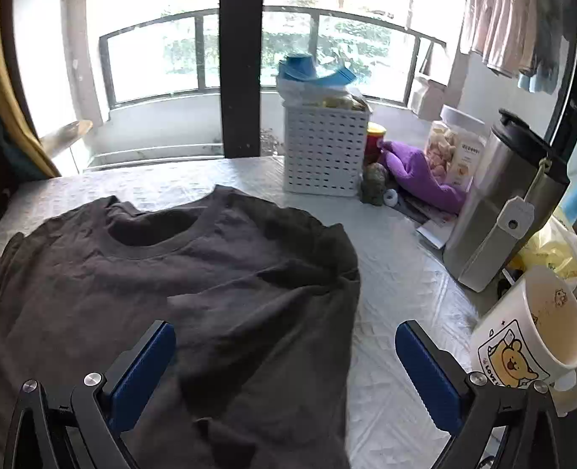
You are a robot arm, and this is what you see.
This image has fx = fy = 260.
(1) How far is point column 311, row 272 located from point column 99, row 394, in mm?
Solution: 185mm
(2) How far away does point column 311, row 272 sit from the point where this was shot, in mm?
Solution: 220mm
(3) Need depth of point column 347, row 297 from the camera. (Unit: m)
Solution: 0.189m
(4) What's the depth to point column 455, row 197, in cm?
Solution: 27.3cm
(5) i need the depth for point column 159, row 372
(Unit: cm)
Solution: 8.5cm
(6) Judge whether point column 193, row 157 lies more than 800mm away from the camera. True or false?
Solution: true
